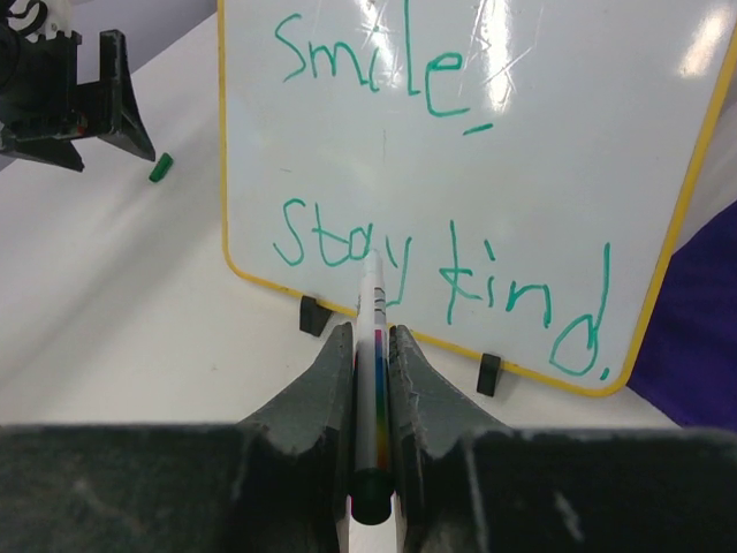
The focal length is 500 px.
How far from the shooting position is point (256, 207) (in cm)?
42.5

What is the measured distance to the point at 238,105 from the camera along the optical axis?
40.2 centimetres

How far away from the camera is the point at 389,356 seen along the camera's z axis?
5.09 inches

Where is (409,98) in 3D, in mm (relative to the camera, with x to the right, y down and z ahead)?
(27, -118, 330)

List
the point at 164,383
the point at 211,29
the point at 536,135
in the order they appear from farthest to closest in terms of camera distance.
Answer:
the point at 211,29, the point at 164,383, the point at 536,135

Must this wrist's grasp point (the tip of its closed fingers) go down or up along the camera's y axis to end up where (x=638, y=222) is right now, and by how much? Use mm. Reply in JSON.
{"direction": "up", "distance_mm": 48}

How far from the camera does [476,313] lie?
1.154 feet

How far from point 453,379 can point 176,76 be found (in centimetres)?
62.4

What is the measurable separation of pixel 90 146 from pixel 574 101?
24.96 inches

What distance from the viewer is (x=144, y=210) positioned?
57.3cm

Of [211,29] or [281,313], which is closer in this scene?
[281,313]

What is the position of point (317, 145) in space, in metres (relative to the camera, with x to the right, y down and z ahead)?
(-0.038, -0.099, 0.377)

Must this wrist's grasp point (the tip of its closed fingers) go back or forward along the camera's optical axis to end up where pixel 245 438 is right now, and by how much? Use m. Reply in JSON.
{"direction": "back", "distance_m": 0.111}

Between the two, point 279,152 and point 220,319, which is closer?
point 279,152

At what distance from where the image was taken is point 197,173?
0.593m

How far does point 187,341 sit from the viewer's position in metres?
0.455

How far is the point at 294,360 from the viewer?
421 millimetres

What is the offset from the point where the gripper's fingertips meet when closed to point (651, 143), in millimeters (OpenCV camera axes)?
(153, -90, 118)

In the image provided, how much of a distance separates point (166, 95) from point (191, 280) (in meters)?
0.358

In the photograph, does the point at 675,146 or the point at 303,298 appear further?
the point at 303,298

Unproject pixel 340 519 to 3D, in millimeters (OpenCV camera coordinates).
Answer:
(-5, 46, 93)

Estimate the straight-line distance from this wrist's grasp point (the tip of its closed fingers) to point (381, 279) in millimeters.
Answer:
41

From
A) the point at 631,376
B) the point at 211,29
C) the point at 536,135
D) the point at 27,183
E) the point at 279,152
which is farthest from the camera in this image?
the point at 211,29

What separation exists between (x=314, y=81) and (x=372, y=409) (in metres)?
0.309

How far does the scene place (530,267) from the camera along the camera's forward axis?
323mm

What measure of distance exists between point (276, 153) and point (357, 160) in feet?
0.244

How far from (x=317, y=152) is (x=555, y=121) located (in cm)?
17.4
